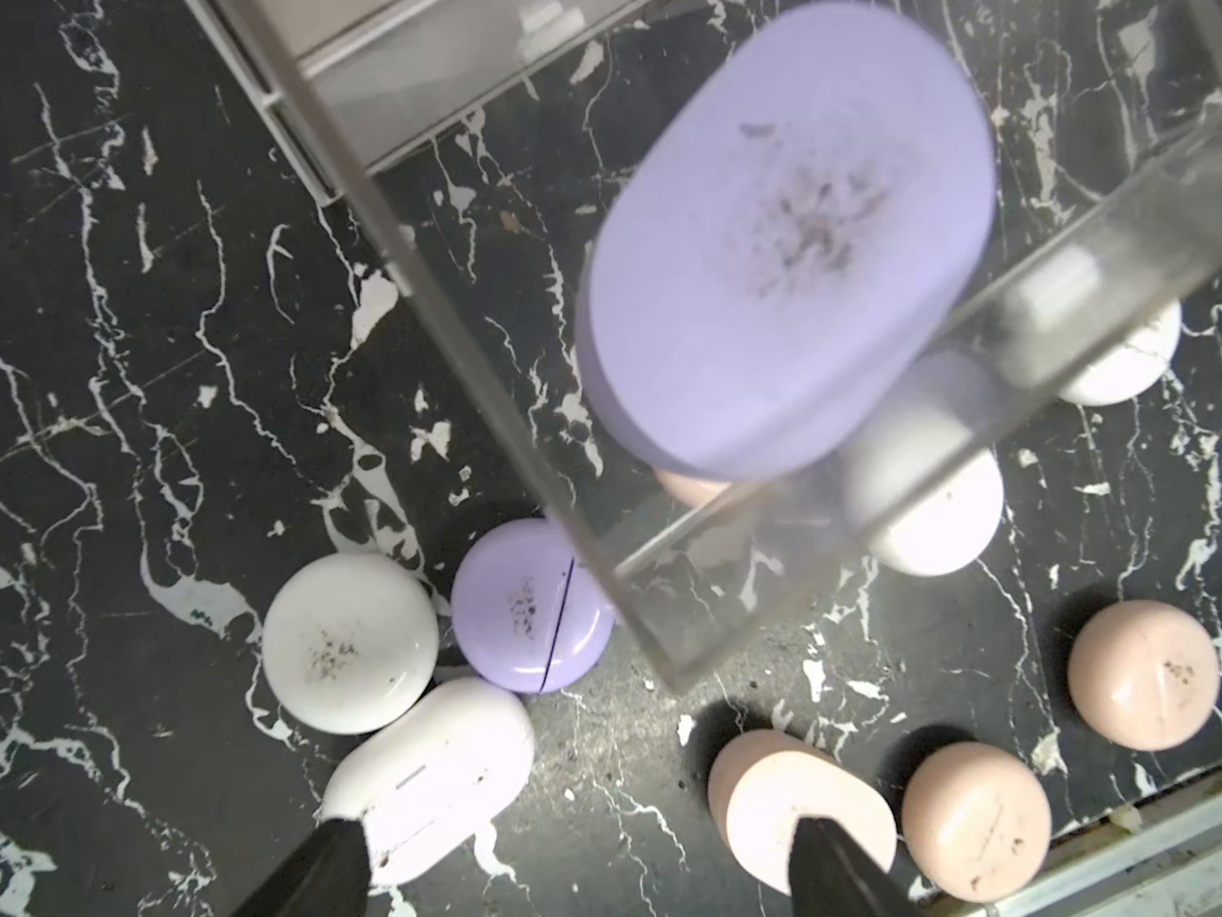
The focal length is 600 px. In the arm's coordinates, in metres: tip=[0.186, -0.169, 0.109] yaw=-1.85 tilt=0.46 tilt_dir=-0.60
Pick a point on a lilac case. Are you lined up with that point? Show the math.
Lilac case: pixel (528, 605)
Where the gripper would land: (542, 687)
Error right in the picture: about -0.003 m
Error up in the picture: about 0.023 m
Picture right, in the arm's axes = (cos(yaw), sin(yaw)) = (cos(-1.85), sin(-1.85)) = (-0.276, -0.961)
Picture up, in the arm's axes = (-sin(yaw), cos(yaw)) = (0.961, -0.276)
Move = error right * picture right + error up * picture up = -0.003 * (-0.276, -0.961) + 0.023 * (0.961, -0.276) = (0.023, -0.003) m
New position = tip + move = (0.186, -0.169) + (0.023, -0.003) = (0.209, -0.172) m
Distance to move = sqrt(0.023^2 + (-0.003)^2) = 0.023 m
Lined up (within 0.02 m)? 0.023 >= 0.02, so no
